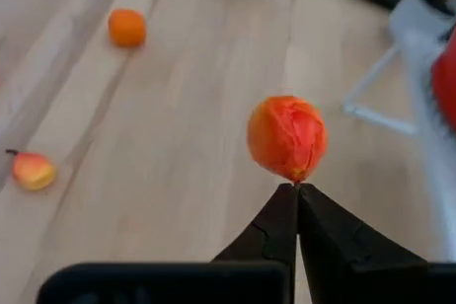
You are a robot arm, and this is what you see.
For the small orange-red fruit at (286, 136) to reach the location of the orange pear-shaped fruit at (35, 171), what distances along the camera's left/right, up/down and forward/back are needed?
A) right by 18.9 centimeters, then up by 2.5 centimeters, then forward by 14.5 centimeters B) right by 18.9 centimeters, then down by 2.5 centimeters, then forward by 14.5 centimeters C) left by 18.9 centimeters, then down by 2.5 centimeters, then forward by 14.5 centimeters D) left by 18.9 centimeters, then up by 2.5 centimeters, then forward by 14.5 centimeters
C) left by 18.9 centimeters, then down by 2.5 centimeters, then forward by 14.5 centimeters
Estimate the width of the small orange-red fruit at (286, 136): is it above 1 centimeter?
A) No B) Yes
B) Yes
